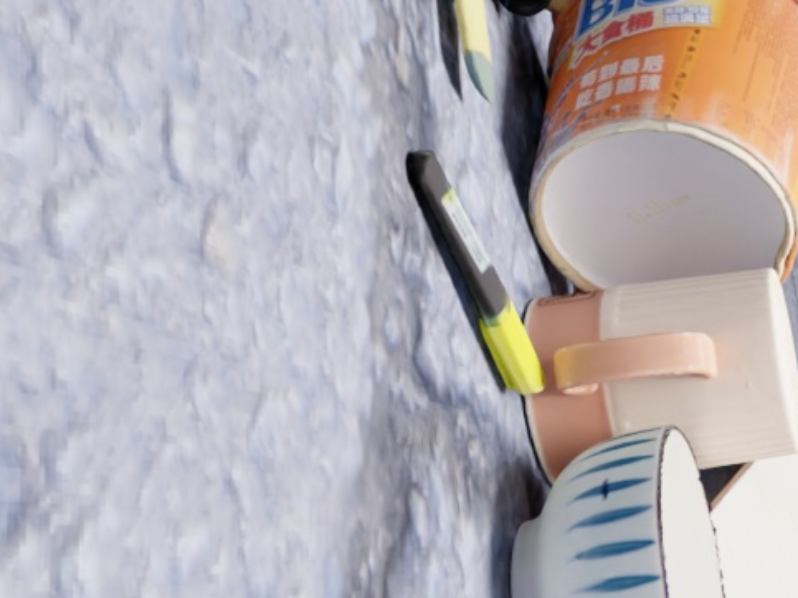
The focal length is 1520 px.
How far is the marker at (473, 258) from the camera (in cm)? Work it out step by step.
Edges: (416, 151), (530, 394)
Real span parallel to the image plane ≈ 9.9 cm
Span in the image = √((530 − 416)² + (394 − 151)²) = 268 px
Distance from the camera = focal length × real span / span in the image = 1520 × 9.9 / 268 = 56.1 cm
